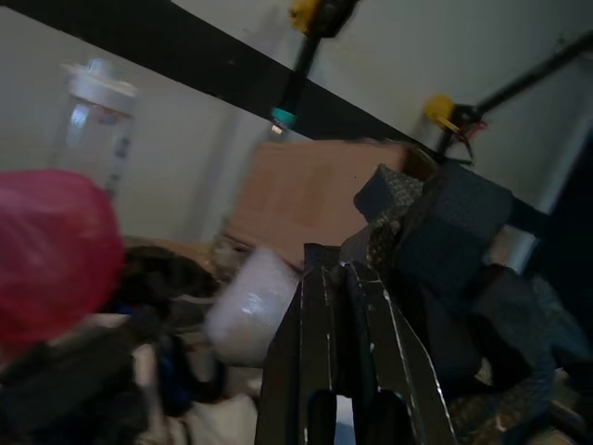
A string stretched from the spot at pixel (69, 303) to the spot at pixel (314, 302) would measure 27.8 cm.
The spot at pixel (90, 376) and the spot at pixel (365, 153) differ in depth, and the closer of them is the spot at pixel (90, 376).
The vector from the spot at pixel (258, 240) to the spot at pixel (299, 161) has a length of 9.0 cm.
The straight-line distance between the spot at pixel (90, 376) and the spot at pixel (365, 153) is 25.4 cm.
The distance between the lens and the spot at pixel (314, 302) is 8.2 cm.
